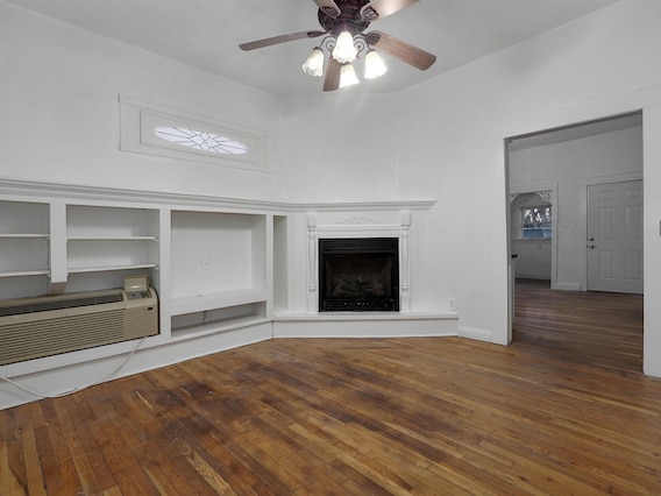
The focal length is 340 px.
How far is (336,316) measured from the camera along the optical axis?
3742mm

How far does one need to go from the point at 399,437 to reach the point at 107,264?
8.66 ft

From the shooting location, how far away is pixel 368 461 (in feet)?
5.34

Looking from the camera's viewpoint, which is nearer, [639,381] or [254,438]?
[254,438]

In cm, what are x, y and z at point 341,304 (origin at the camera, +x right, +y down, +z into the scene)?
(12, 64, 386)

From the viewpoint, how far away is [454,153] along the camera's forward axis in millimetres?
3712

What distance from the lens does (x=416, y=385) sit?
8.07 ft

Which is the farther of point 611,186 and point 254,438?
point 611,186

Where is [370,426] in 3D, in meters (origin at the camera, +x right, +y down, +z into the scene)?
(0.23, 1.01, 1.92)

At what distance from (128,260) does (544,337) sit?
13.7ft

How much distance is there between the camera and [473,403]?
2.19 metres

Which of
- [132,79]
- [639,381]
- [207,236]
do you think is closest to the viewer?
[639,381]

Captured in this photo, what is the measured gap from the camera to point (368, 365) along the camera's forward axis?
114 inches

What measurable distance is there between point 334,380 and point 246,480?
114cm

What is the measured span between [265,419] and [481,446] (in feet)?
3.87

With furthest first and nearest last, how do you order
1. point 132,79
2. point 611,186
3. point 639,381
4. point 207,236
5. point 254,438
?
point 611,186 > point 207,236 > point 132,79 > point 639,381 > point 254,438

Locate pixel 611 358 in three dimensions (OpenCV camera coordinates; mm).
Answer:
(2435, 953, 2987)

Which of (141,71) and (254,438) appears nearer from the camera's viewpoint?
(254,438)

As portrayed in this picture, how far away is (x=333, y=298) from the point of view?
3.87 meters

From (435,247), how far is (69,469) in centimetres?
347

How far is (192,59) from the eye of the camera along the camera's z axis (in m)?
3.27

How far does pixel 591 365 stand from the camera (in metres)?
2.84

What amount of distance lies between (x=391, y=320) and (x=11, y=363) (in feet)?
10.3
